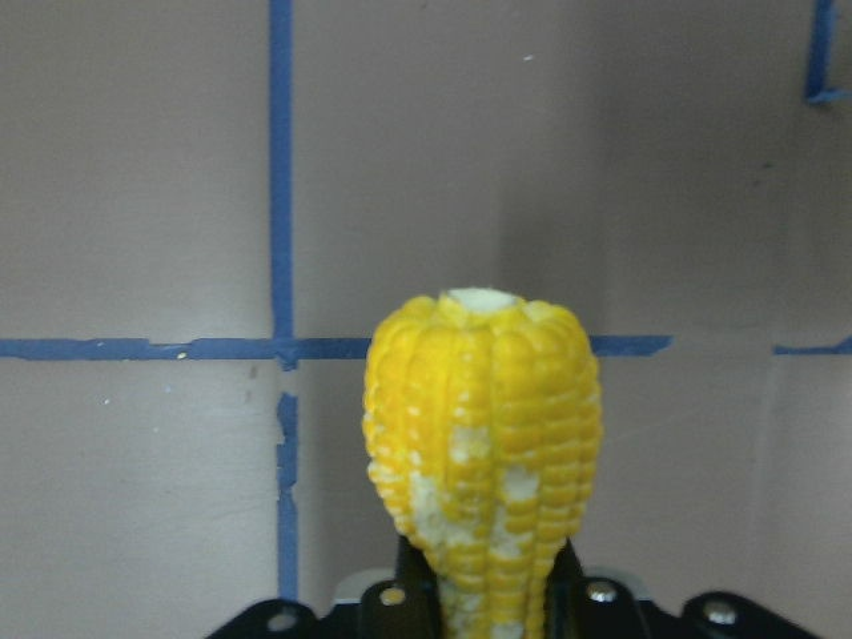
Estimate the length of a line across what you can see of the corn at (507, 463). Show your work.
Physical size ≈ 4.8 cm
Opposite edges: (370, 463), (594, 463)
Apparent size = 594 - 370 = 224 px
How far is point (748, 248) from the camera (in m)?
0.316
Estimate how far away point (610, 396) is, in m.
0.322
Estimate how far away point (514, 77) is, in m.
0.296
